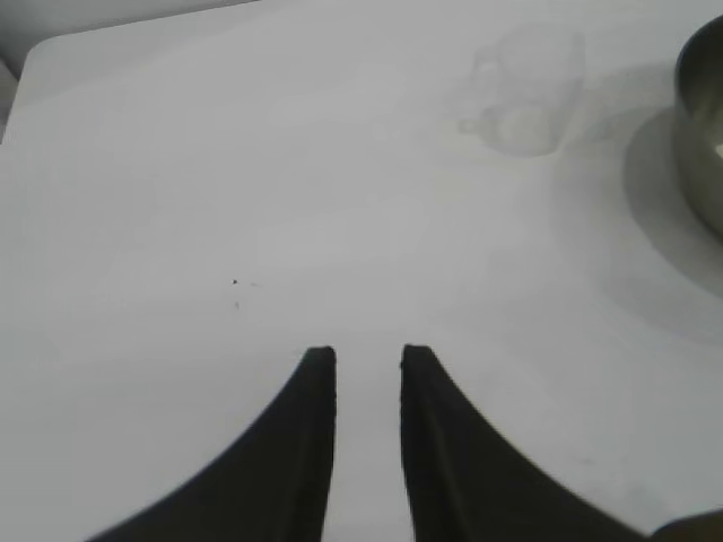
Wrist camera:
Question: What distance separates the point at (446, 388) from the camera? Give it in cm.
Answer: 10.1

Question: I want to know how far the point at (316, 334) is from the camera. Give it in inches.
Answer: 14.8

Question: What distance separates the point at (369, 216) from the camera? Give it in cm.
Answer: 43.0

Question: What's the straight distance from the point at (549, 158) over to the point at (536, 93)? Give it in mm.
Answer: 76

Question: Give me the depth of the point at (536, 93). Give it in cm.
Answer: 49.3

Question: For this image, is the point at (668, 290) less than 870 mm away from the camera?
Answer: Yep

